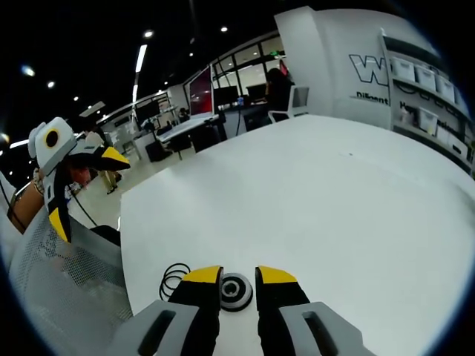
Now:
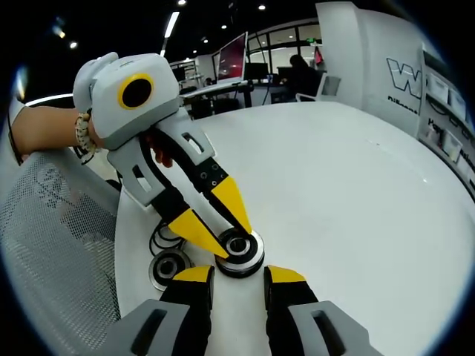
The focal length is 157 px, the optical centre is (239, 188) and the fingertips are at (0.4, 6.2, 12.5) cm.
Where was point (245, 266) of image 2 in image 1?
[238, 303]
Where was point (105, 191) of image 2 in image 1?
[106, 247]
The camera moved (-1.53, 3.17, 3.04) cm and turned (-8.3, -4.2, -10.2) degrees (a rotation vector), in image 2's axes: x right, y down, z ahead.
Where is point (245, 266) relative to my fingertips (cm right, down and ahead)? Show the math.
In image 1: (238, 303)
Lens distortion: too large to triangulate
Estimated depth ≈ 11.1 cm
Right of the camera ≈ 0.4 cm
Down from the camera ≈ 6.0 cm
Offset = (right, down, depth) - fingertips = (0.4, 6.0, 11.1) - (0.4, 6.2, 12.5) = (0.0, -0.2, -1.4) cm
Between the fingers? yes
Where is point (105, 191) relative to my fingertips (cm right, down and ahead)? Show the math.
In image 1: (106, 247)
Lens distortion: too large to triangulate
Estimated depth ≈ 20.7 cm
Right of the camera ≈ -24.3 cm
Down from the camera ≈ 0.5 cm
Offset = (right, down, depth) - fingertips = (-24.3, 0.5, 20.7) - (0.4, 6.2, 12.5) = (-24.7, -5.7, 8.2) cm
Between the fingers? no
